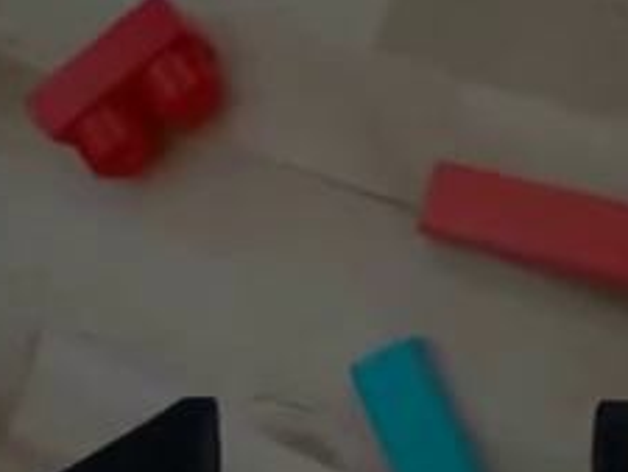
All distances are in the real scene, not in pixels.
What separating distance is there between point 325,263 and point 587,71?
0.11 metres

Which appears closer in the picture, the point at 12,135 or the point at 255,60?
the point at 255,60

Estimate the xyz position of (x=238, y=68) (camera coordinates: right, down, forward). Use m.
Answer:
(-0.028, -0.061, 0.340)

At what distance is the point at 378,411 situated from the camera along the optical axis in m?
0.29

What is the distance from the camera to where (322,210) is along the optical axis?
1.052 feet

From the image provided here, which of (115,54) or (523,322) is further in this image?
(115,54)

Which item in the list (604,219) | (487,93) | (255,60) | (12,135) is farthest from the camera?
(12,135)

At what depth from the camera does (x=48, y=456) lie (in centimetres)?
34.3

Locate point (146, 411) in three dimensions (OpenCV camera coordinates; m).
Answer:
(-0.061, 0.064, 0.332)

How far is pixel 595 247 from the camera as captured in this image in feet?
0.90

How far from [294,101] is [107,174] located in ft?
0.24

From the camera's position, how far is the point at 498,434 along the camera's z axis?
0.948ft

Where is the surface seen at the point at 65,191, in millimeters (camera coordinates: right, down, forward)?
(-97, -17, 358)

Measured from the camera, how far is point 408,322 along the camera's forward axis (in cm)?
30.5

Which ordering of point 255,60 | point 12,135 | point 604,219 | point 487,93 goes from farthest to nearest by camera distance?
point 12,135, point 255,60, point 487,93, point 604,219

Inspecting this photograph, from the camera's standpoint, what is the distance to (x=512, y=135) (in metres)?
0.30

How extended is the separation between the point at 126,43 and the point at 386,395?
0.15 metres

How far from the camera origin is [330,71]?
32.8 centimetres

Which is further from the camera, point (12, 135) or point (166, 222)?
point (12, 135)

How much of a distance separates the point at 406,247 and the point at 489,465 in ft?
0.25

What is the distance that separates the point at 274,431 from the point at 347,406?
2.8 centimetres

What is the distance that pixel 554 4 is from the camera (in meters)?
0.30

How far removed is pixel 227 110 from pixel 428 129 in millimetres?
76
